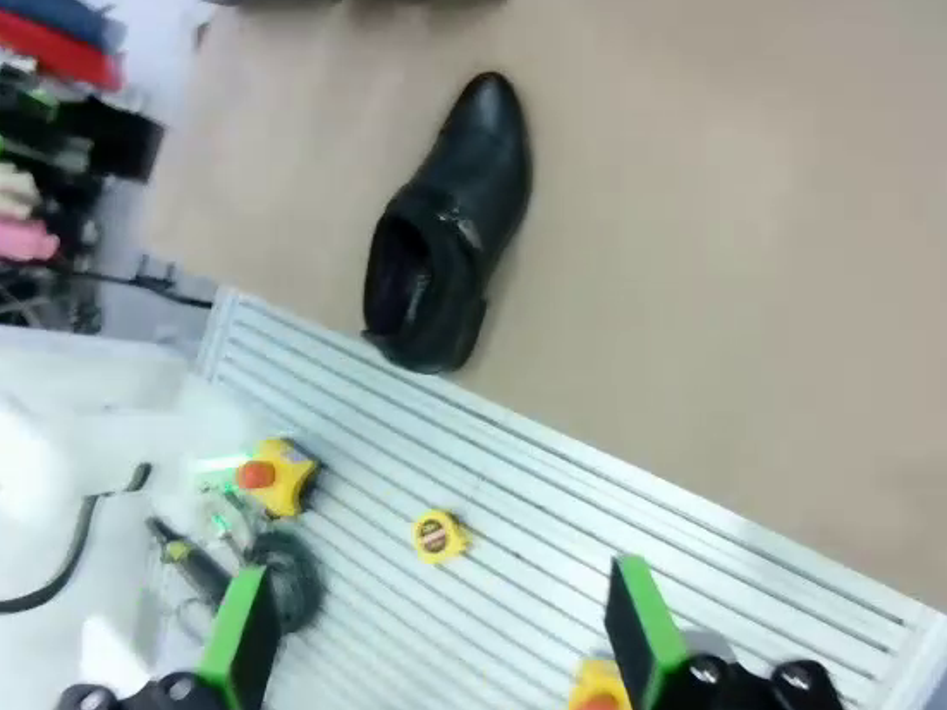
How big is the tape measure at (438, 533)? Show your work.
True span ≈ 6.2 cm
Edge pixels: (427, 511), (452, 560)
Span in pixels = √((452 - 427)² + (560 - 511)²) = 55 px
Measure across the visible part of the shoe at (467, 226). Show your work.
True span ≈ 10.2 cm
Edge pixels: (392, 198), (509, 242)
Span in pixels = √((509 - 392)² + (242 - 198)²) = 125 px
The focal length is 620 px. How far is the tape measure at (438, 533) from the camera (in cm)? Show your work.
Distance from the camera = focal length · true span / span in pixels = 620 · 6.2 / 55 = 69.9 cm
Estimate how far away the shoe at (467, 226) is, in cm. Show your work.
Distance from the camera = focal length · true span / span in pixels = 620 · 10.2 / 125 = 50.6 cm
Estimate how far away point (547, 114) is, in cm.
50.1
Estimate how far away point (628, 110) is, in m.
0.463
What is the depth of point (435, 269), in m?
0.470
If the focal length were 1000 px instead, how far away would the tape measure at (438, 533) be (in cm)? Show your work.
Distance from the camera = focal length · true span / span in pixels = 1000 · 6.2 / 55 = 112.7 cm
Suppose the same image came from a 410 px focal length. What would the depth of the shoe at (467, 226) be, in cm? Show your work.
Distance from the camera = focal length · true span / span in pixels = 410 · 10.2 / 125 = 33.5 cm
